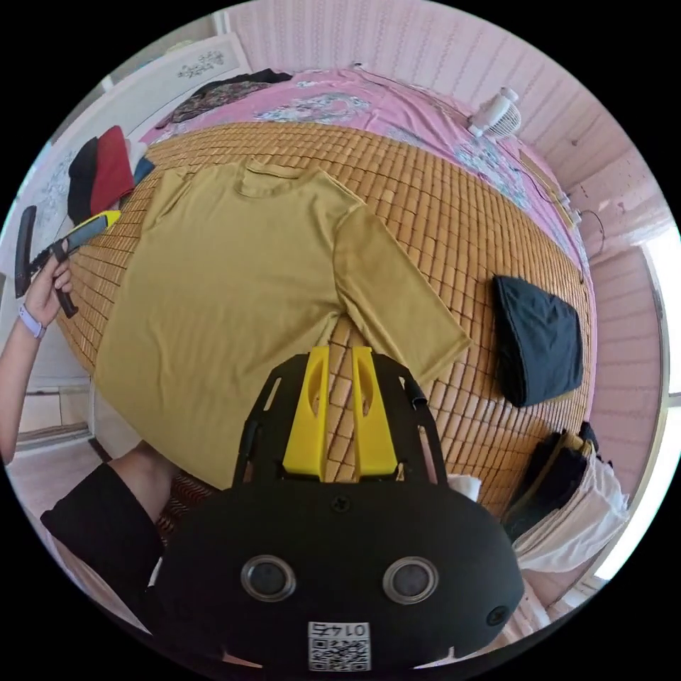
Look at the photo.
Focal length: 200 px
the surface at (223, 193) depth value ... 281 millimeters
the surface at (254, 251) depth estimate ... 273 millimeters
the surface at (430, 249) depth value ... 294 millimeters
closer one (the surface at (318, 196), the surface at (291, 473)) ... the surface at (291, 473)
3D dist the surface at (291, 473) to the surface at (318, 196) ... 387 millimeters
